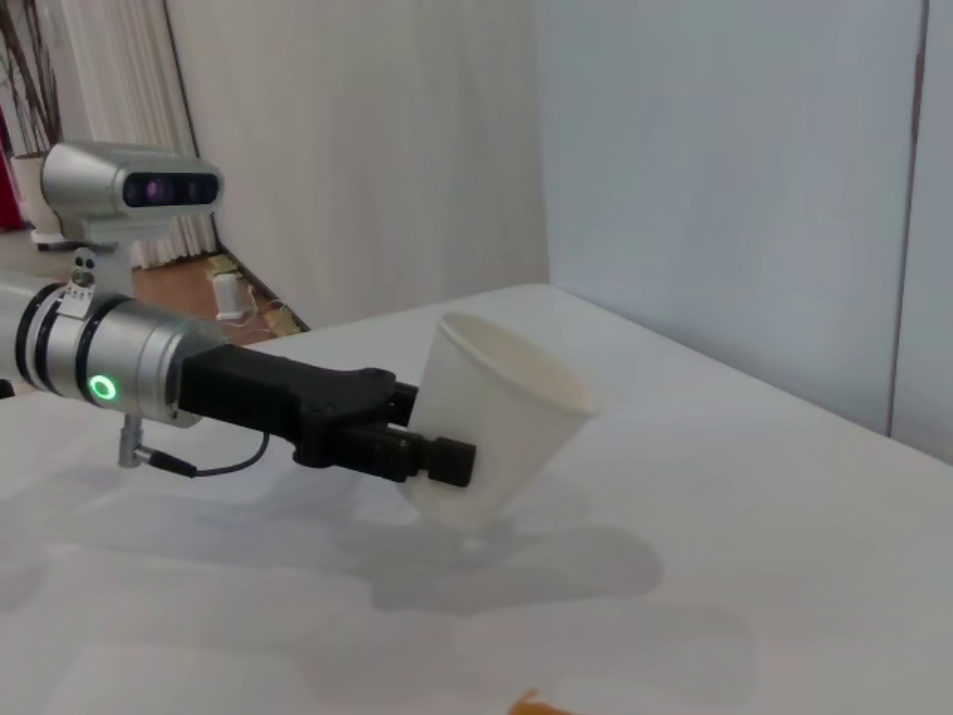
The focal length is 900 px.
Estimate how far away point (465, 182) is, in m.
1.226
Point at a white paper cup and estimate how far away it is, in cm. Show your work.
Location: (495, 393)
Edge pixels: (420, 387), (538, 470)
Size in the image = sqrt((538 - 420)**2 + (470 - 387)**2) = 144 px
Actual size ~ 6.5 cm
Depth = focal length * actual size / size in the image = 900 * 6.5 / 144 = 40.6 cm
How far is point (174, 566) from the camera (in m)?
0.494
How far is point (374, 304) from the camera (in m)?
1.724
